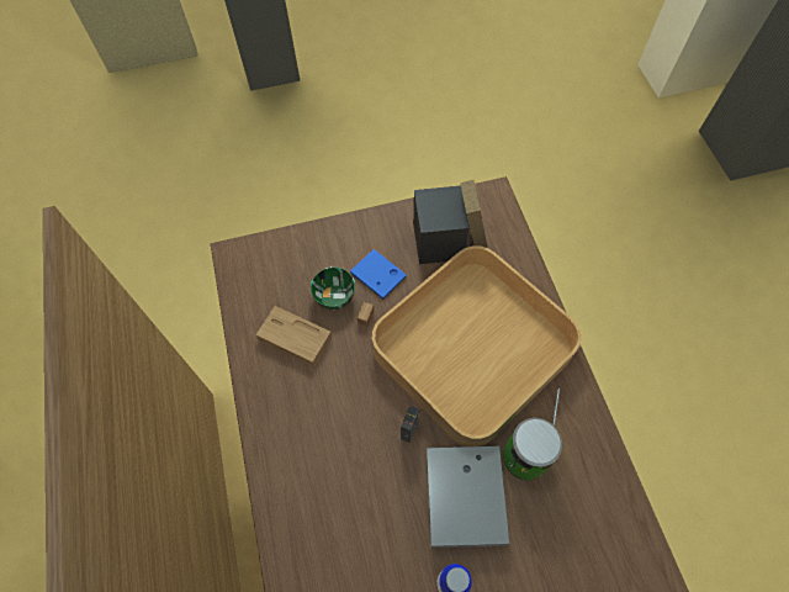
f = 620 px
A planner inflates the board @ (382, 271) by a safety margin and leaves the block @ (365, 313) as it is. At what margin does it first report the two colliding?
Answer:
2.8 centimeters
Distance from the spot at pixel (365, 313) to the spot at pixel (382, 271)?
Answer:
10.2 centimeters
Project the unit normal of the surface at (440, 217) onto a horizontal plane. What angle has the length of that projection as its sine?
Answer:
0°
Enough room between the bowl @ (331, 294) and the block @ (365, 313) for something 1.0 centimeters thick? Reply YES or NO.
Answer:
YES
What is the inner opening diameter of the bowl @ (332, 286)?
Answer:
7.9 centimeters
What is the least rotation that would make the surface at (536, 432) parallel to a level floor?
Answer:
0°
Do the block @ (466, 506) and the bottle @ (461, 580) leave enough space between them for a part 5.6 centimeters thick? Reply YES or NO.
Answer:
NO
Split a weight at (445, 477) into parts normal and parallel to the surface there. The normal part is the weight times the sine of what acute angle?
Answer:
90°
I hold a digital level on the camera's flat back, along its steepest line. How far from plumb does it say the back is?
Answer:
63°
